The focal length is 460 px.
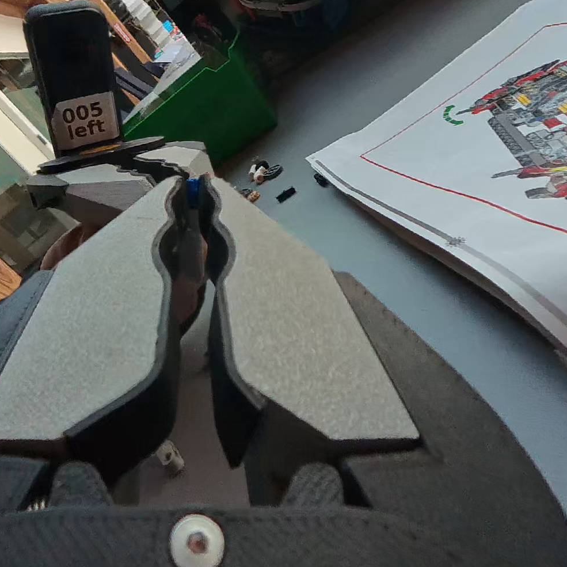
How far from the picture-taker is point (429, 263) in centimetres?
22.4

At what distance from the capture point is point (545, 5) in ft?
1.071

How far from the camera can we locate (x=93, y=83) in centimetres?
24.2

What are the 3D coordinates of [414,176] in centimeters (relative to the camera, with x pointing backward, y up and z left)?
(-25.4, 5.8, -6.4)

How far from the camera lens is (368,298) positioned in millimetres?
95

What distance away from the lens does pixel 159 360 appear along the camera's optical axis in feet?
0.247

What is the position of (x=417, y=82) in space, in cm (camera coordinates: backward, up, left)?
(-37.5, 16.1, -10.0)

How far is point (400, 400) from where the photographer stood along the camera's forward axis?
78 mm

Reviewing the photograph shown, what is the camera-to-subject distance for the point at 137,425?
2.74 inches

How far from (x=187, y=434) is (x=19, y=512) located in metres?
0.186

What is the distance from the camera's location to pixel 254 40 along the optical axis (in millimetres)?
651

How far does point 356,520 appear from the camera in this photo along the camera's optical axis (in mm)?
58

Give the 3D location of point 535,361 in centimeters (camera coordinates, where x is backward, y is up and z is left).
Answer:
(-16.6, -2.2, -7.5)
